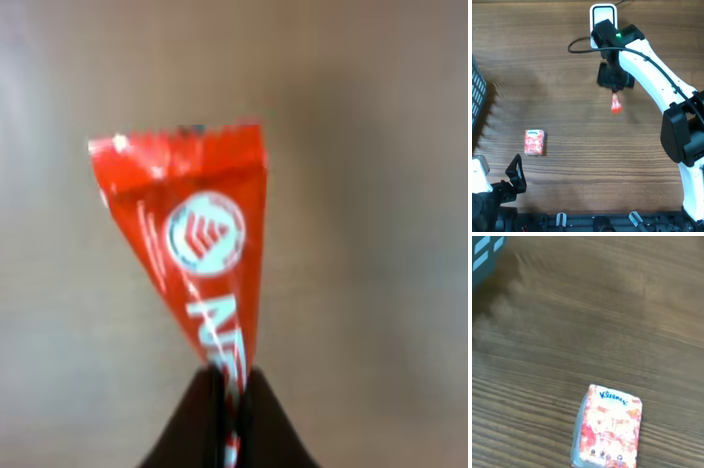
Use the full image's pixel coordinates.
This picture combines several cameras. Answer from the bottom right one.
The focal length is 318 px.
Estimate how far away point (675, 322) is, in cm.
41.2
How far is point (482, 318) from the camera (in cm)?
33.6
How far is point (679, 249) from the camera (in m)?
0.506
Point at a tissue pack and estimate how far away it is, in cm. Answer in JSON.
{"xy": [608, 429], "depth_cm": 27.4}
